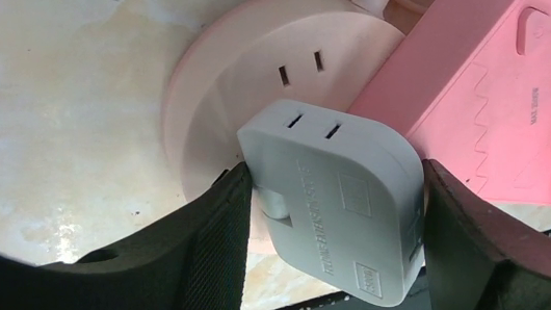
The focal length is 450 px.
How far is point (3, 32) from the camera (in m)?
0.125
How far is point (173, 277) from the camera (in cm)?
7.1
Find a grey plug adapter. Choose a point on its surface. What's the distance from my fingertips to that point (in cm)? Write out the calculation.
Where the fingertips would meet: pixel (339, 171), depth ≈ 14.9 cm
Grey plug adapter: pixel (336, 169), depth ≈ 11.6 cm
Forward = object depth - fingertip depth = 11.6 - 14.9 = -3.3 cm
Right of the fingertips ≈ -0.1 cm
Down from the fingertips ≈ -0.5 cm
Distance = sqrt(forward^2 + right^2 + down^2) = sqrt((-3.3)^2 + (-0.1)^2 + (-0.5)^2) = 3.3 cm
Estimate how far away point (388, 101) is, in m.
0.148
